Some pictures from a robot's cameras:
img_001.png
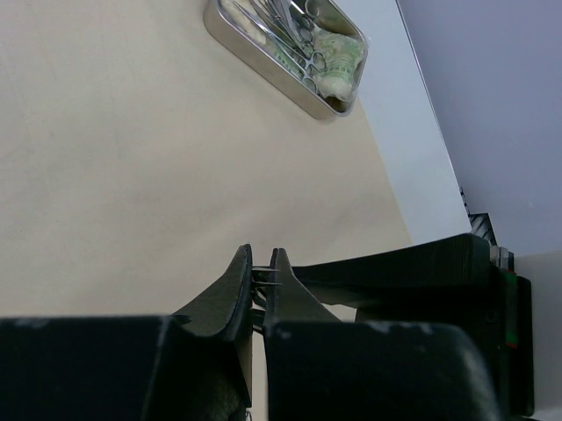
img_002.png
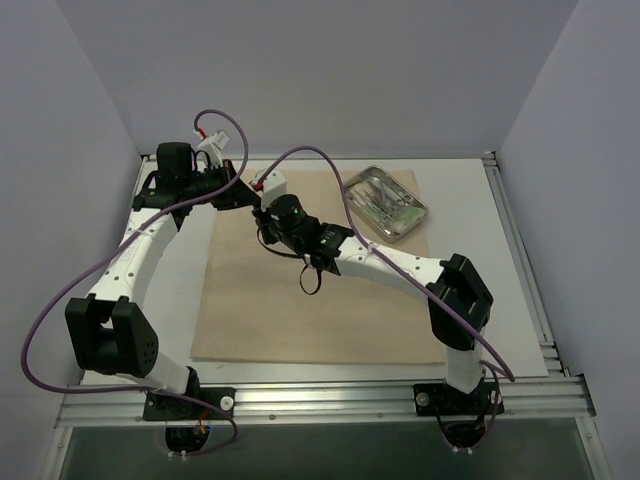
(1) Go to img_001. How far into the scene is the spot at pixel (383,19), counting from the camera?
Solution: Roughly 25.7 inches
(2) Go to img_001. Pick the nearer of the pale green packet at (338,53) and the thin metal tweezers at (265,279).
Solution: The thin metal tweezers
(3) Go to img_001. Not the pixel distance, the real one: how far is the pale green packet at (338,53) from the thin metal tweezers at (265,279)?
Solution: Roughly 19.0 inches
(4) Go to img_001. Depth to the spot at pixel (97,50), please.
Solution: Roughly 13.5 inches
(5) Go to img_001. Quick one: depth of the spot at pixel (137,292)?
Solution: Roughly 13.6 inches
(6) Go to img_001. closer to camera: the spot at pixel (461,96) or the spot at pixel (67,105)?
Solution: The spot at pixel (67,105)
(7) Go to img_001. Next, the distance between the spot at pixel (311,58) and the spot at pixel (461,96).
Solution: Roughly 17.0 inches
